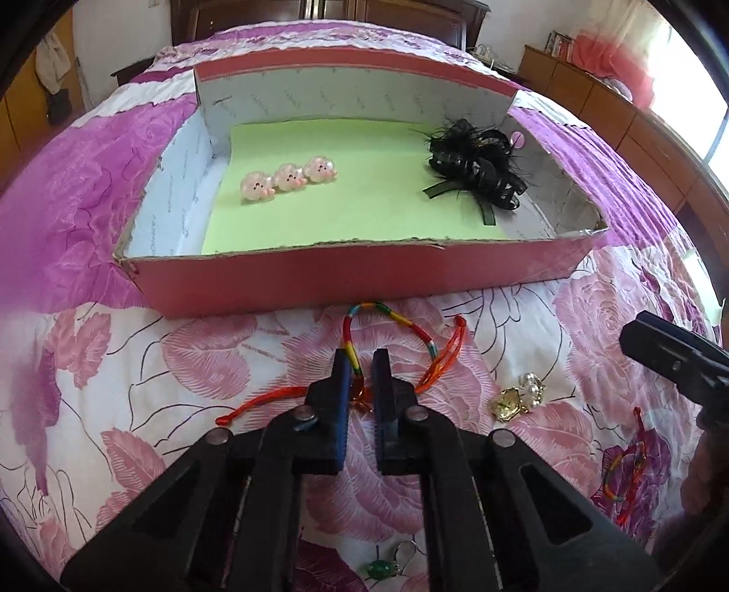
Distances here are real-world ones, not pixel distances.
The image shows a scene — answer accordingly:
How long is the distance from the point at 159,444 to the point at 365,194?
18.3cm

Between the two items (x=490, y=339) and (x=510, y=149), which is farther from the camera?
(x=510, y=149)

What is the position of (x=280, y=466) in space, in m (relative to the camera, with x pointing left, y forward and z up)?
(0.019, 0.056, -0.043)

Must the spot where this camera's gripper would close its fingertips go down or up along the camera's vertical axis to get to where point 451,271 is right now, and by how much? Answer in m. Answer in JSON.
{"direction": "up", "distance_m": 0.043}

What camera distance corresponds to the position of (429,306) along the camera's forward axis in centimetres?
13.8

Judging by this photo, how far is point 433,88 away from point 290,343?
21.9cm

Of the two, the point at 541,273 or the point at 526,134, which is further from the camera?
the point at 526,134

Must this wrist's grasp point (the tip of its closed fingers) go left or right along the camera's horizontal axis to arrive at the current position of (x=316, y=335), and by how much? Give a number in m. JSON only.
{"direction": "left", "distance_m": 0.019}

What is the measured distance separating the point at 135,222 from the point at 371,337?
122 millimetres

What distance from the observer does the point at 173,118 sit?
0.207m

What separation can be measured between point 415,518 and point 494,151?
22.4 cm

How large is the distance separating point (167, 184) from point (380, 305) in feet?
0.449

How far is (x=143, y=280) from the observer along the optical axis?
0.089 m

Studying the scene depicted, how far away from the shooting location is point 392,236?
6.32 inches

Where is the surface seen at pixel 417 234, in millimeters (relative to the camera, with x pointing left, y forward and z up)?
(-35, 164, 34)

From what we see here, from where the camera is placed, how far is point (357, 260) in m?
0.100

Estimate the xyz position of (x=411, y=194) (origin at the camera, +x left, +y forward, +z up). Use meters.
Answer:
(-0.035, 0.185, 0.067)

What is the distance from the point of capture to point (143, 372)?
0.318 ft

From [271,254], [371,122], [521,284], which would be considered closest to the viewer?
[271,254]

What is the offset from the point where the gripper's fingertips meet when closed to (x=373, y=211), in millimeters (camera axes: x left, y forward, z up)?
(-8, 40, 84)

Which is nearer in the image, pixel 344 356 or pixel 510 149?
pixel 344 356

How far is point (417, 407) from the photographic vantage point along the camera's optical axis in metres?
0.078

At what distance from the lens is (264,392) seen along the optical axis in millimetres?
105

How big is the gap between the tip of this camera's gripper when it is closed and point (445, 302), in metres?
0.054

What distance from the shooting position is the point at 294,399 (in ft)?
0.347

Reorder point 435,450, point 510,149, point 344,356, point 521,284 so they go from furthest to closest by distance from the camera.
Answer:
point 510,149 > point 521,284 > point 344,356 > point 435,450
